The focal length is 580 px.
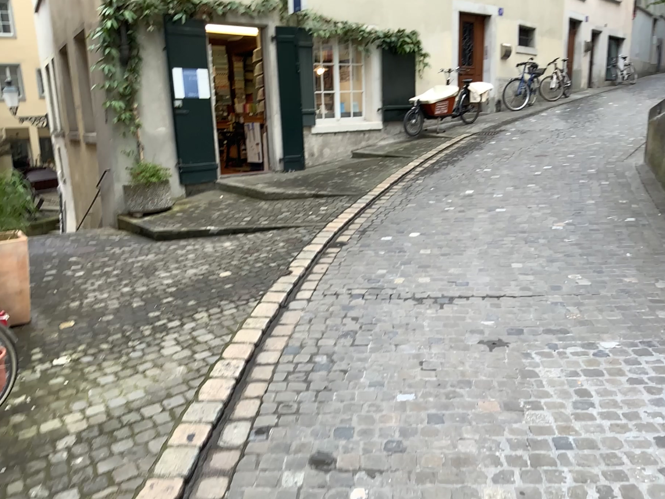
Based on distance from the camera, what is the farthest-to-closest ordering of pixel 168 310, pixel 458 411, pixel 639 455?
pixel 168 310, pixel 458 411, pixel 639 455

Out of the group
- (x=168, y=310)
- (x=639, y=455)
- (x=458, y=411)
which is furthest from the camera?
(x=168, y=310)

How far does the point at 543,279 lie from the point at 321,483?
8.48ft

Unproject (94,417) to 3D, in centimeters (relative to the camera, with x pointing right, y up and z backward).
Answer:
(-115, -81, -281)

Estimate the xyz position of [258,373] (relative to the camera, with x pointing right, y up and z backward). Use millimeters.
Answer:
(-405, -677, -3182)

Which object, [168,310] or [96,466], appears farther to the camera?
[168,310]

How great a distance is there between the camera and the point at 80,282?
493 cm

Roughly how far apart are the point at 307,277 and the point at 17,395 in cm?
227

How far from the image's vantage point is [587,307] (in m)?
3.71

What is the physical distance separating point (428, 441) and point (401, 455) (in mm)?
151

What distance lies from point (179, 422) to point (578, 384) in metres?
1.91

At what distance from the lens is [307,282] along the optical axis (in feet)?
15.1

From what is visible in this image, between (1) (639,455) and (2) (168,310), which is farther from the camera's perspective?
(2) (168,310)

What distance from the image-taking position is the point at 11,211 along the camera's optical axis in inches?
163

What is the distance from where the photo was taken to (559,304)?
379cm

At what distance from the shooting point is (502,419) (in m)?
2.60

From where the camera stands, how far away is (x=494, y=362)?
3.12 metres

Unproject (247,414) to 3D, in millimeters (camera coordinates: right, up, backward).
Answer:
(-407, -790, -2788)

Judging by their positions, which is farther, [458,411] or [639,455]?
[458,411]

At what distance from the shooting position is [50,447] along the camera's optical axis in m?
2.58

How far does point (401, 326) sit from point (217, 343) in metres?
1.14

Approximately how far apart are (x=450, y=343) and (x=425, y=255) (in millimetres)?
1687

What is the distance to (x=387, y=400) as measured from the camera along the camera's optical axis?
2.84m
